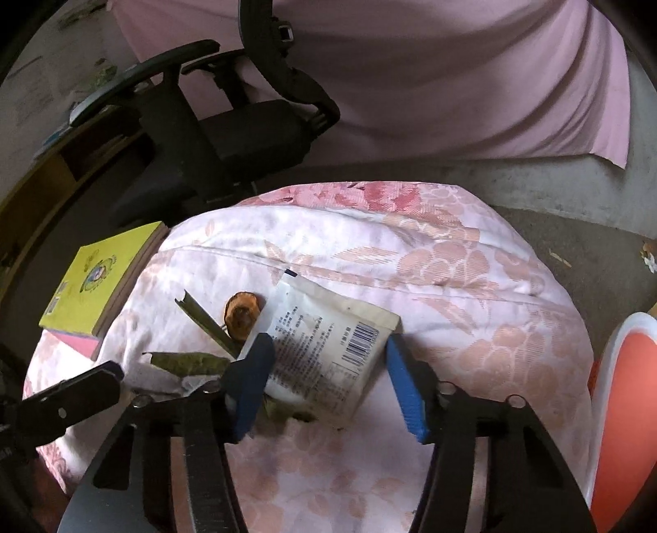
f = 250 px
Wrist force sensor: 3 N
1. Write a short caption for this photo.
Open gripper over a cluttered floral cloth
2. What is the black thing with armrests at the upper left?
It is a black office chair.
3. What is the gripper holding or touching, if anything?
Nothing clearly; its jaws are open
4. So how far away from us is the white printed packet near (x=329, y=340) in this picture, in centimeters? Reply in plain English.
That's 11.4 centimeters.
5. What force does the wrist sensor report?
3 N
